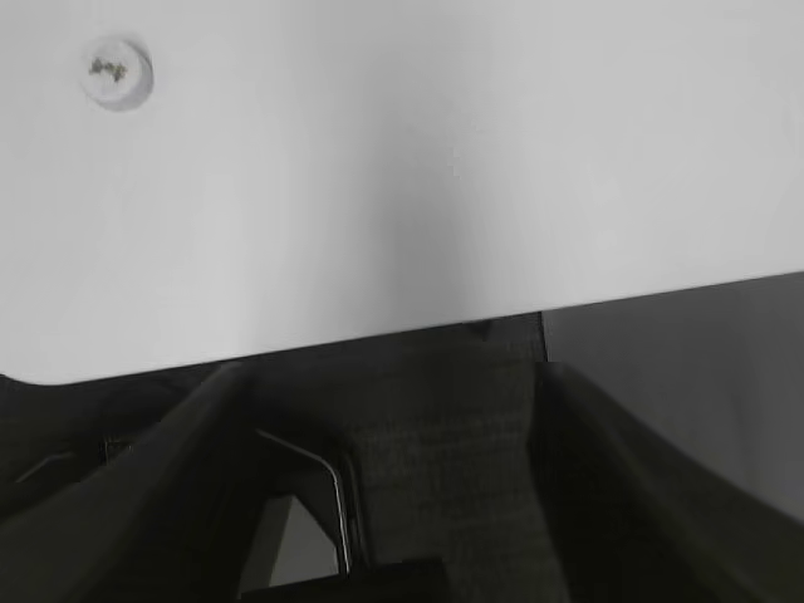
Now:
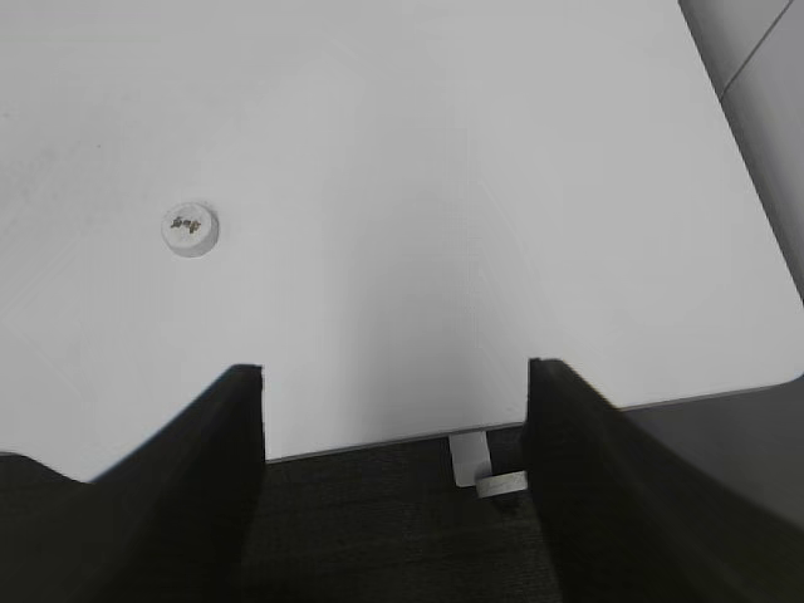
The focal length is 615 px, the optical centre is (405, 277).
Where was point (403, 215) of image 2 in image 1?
[385, 64]
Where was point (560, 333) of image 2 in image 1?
[563, 219]
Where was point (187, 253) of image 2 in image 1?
[114, 106]
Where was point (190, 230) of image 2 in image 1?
[114, 78]
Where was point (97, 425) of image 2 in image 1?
[29, 315]
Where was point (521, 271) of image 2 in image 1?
[525, 143]
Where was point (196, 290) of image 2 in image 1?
[130, 156]
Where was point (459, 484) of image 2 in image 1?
hidden
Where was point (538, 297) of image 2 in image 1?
[541, 175]
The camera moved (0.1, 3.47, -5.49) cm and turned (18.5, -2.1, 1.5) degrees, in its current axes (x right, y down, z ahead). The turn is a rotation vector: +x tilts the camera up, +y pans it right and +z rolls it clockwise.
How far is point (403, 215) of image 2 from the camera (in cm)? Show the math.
In image 1: (385, 64)
Lens distortion: small
With the camera's turn undone = (385, 64) rotated by (-18.5, 2.1, -1.5) degrees = (405, 271)
Disparity in y = 271 − 215 = 56 px
Pixels from centre = 271 − 277 = -6 px
Depth = (focal length × move down − pixels from centre × move ahead) ÷ disparity = (615 × 3.47 − (-6) × (-5.49)) ÷ 56 = (2134.05 − 32.94) ÷ 56 = 2101.11 ÷ 56 = 37.5 cm
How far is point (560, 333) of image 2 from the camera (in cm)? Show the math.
In image 1: (563, 219)
Lens distortion: small
With the camera's turn undone = (563, 219) rotated by (-18.5, 2.1, -1.5) degrees = (592, 416)
Disparity in y = 416 − 333 = 83 px
Pixels from centre = 416 − 277 = 139 px
Depth = (focal length × move down − pixels from centre × move ahead) ÷ disparity = (615 × 3.47 − 139 × (-5.49)) ÷ 83 = (2134.05 − (-763.11)) ÷ 83 = 2897.16 ÷ 83 = 34.9 cm
